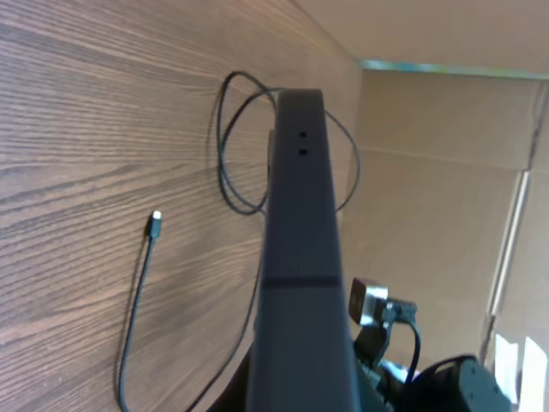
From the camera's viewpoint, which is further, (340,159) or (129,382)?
(340,159)

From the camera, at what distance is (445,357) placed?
98.1 centimetres

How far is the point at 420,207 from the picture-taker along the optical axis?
974mm

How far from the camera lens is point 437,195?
952mm

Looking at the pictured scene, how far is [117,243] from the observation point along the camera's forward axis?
36.7 centimetres

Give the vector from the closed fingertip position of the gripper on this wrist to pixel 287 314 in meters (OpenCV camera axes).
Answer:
(-0.005, -0.013, -0.023)

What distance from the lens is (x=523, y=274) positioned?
0.87m

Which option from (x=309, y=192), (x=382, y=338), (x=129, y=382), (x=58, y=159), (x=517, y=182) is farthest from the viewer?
(x=517, y=182)

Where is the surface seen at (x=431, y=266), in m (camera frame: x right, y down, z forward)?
(0.427, 0.163, 0.974)

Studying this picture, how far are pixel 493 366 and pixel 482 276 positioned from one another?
245mm

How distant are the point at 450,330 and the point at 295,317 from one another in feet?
3.48

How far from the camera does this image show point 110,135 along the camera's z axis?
34.0 cm

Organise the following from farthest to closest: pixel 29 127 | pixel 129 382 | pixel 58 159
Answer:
pixel 129 382 > pixel 58 159 > pixel 29 127

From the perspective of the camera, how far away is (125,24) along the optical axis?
333mm

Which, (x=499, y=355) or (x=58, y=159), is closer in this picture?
(x=58, y=159)

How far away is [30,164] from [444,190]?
0.91 meters

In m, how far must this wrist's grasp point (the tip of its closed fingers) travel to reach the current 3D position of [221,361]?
0.54

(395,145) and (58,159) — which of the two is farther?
(395,145)

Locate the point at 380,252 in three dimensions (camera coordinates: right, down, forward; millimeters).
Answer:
(301, 131, 1033)

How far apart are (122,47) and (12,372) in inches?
10.90

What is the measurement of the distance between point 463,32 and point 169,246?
0.60 metres

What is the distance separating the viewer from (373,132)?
1.01m

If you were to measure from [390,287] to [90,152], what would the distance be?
0.90m

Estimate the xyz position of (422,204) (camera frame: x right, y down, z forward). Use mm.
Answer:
(399, -5, 970)

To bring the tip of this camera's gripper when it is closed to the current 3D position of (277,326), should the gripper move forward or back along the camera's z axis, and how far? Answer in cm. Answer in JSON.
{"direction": "back", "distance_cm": 2.5}

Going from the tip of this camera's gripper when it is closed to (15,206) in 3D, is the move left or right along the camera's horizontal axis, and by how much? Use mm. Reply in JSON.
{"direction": "left", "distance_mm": 192}

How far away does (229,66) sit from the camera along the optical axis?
0.47m
